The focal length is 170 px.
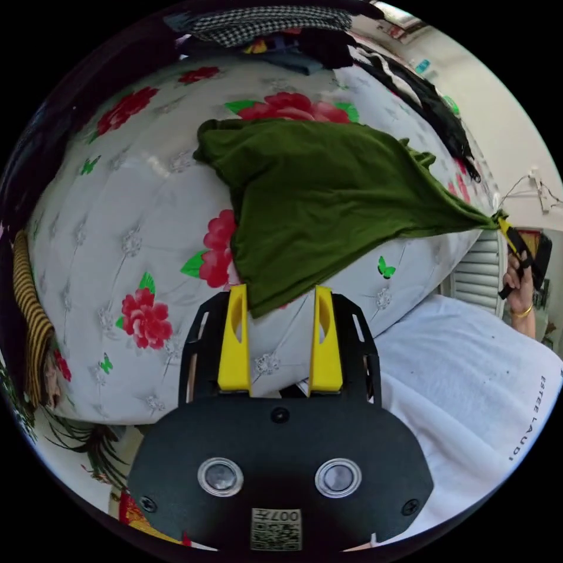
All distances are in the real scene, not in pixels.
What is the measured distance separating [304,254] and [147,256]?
0.191 metres

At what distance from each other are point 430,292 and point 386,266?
0.508 feet

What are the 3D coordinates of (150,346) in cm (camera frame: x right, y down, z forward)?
(-17.0, 8.3, 16.6)

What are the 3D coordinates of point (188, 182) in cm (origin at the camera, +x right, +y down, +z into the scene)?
(-11.3, -12.1, 16.3)

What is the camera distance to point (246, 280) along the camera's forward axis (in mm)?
185

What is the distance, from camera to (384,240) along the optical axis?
8.51 inches

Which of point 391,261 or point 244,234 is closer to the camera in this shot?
point 244,234

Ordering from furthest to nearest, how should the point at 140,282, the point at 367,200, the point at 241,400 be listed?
the point at 367,200, the point at 140,282, the point at 241,400

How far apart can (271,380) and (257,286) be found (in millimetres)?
126

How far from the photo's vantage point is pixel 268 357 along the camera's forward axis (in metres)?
0.192

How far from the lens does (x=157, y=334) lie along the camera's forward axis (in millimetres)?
168

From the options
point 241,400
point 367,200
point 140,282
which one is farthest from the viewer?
point 367,200

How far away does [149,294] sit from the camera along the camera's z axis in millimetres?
164

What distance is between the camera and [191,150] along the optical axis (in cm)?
15.8

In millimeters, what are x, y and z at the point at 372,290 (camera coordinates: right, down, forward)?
(131, 13, 217)

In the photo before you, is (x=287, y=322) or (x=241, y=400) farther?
(x=287, y=322)

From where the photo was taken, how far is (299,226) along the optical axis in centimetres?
19.3

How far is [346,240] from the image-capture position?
0.671 feet

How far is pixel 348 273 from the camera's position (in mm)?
209

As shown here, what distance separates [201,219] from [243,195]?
56 mm

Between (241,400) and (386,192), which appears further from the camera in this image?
(386,192)

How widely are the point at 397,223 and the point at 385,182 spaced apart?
0.070 meters

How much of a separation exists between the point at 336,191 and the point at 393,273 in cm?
15.0
